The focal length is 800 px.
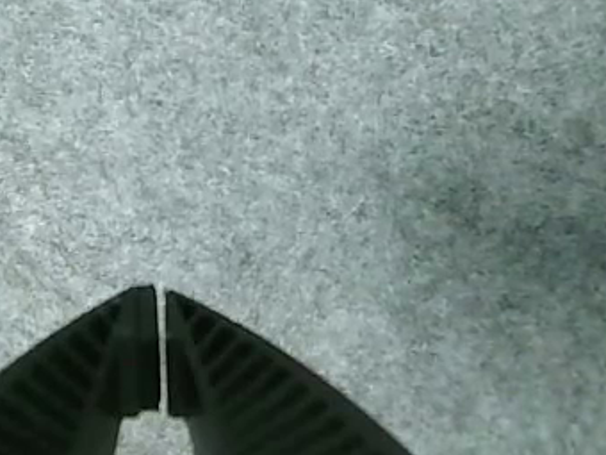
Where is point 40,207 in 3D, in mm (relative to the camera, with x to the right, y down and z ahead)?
(-76, -5, 226)

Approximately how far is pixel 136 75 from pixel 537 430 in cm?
14.6

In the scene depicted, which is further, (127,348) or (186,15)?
(186,15)

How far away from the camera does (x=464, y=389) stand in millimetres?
230

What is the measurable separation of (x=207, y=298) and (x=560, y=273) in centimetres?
9.5

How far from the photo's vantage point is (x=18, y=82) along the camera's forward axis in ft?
0.72

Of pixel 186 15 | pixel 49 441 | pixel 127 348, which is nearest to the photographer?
pixel 49 441

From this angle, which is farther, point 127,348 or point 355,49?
point 355,49

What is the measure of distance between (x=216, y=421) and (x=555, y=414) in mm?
150

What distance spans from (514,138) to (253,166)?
0.07 m

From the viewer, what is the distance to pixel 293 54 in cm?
21.8

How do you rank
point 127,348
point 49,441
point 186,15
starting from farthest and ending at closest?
1. point 186,15
2. point 127,348
3. point 49,441

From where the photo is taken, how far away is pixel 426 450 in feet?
0.76

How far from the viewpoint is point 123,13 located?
0.22m

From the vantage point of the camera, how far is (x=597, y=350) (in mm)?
228

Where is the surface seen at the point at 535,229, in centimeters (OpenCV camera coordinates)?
(6.1, 0.0, 22.5)

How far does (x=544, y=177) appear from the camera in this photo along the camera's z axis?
22.3 cm

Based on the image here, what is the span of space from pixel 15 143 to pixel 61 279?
0.136ft

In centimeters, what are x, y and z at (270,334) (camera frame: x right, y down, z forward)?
(-0.9, 3.0, 23.0)

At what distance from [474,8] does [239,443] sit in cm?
15.4

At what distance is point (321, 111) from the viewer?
0.724 feet

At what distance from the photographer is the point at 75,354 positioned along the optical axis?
0.11 m
